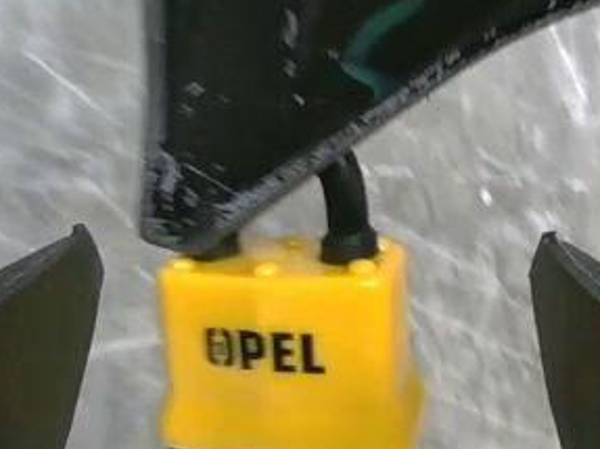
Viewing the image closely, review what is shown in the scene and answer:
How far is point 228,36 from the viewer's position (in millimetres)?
131

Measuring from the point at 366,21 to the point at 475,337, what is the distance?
314 millimetres

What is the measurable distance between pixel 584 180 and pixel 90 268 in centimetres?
33.9

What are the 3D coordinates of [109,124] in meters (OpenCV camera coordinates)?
(-0.081, -0.043, 0.354)

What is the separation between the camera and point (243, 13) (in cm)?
12.8

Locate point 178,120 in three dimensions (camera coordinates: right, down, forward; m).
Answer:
(-0.020, -0.018, 0.139)

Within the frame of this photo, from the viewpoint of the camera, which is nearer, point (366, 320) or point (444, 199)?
point (366, 320)

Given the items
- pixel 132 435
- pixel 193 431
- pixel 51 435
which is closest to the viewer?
pixel 51 435

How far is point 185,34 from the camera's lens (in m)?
0.132

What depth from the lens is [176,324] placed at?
0.500 ft

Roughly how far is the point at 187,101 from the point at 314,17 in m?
0.027

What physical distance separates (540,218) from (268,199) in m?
0.310

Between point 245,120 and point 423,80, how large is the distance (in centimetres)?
3.1

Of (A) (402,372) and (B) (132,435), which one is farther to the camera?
(B) (132,435)

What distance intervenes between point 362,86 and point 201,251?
4.4 cm

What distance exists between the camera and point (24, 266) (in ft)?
0.429

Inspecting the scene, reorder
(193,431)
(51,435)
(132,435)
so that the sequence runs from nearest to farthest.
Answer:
(51,435)
(193,431)
(132,435)

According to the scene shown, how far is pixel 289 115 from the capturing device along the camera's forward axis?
132 mm

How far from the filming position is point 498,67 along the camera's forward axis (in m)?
0.410

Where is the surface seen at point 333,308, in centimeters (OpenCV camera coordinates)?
(0.6, 1.4, 14.1)

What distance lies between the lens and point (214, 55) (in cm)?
13.3

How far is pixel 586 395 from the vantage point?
11.3cm
